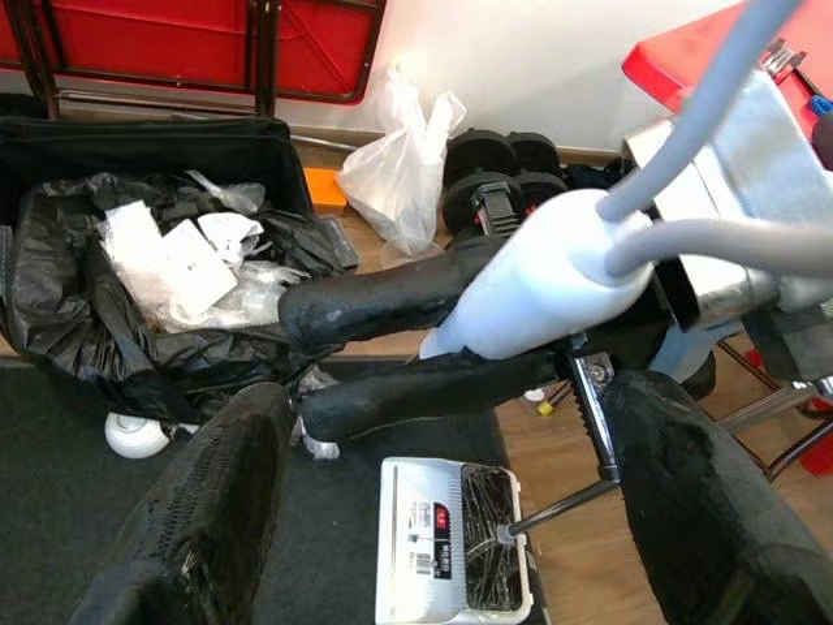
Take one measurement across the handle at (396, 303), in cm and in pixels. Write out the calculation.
True span ≈ 1.6 cm
Opposite edges: (388, 270), (403, 328)
Span in pixels = √((403 - 388)² + (328 - 270)²) = 60 px
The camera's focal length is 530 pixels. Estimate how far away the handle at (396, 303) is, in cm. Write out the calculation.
Distance = focal length × true span / span in pixels = 530 × 1.6 / 60 = 14.1 cm
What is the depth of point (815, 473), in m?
1.102
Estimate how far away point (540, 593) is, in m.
0.824
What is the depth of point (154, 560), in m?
0.059
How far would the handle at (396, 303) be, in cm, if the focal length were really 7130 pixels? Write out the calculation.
Distance = focal length × true span / span in pixels = 7130 × 1.6 / 60 = 190.1 cm
